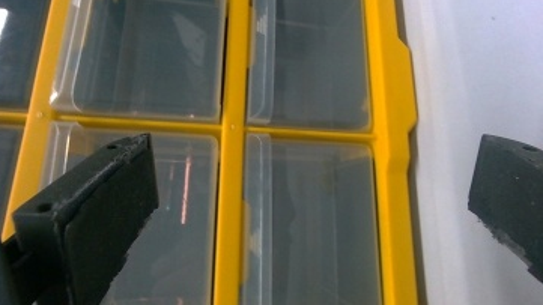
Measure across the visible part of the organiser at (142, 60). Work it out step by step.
Real size: about 8.1 cm
Edge pixels: (68, 25), (222, 34)
Size in the image = sqrt((222 - 68)^2 + (34 - 25)^2) = 154 px
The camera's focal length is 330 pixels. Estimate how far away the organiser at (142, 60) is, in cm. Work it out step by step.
Depth = focal length * real size / size in the image = 330 * 8.1 / 154 = 17.4 cm
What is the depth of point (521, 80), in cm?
14.1
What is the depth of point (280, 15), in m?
0.21
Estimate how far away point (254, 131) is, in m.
0.19
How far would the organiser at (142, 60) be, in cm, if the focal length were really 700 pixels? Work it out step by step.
Depth = focal length * real size / size in the image = 700 * 8.1 / 154 = 36.8 cm
